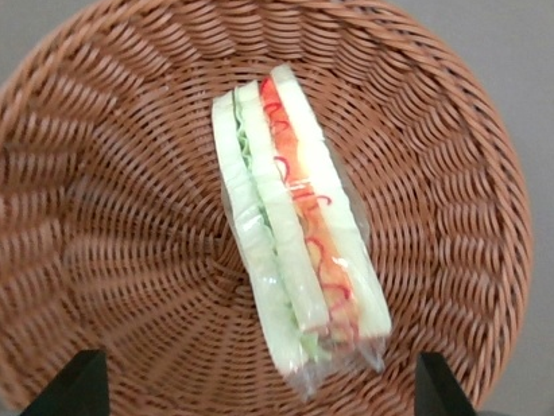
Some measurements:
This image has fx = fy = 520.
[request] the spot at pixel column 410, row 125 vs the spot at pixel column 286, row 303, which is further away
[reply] The spot at pixel column 410, row 125, I'd say.
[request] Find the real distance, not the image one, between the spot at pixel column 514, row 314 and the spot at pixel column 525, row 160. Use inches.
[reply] Roughly 3.9 in.
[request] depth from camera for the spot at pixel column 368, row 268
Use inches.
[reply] Roughly 8.0 in.
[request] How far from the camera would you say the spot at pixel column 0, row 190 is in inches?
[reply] It's 10.8 in away.
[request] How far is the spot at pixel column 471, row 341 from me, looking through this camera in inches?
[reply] 11.0 in, roughly.
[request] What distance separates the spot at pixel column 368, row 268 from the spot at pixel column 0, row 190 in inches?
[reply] About 7.6 in.
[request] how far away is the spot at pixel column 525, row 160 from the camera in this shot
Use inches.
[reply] It's roughly 12.3 in from the lens.
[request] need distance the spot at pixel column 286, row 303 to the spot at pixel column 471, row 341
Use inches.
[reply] They're about 5.3 in apart.
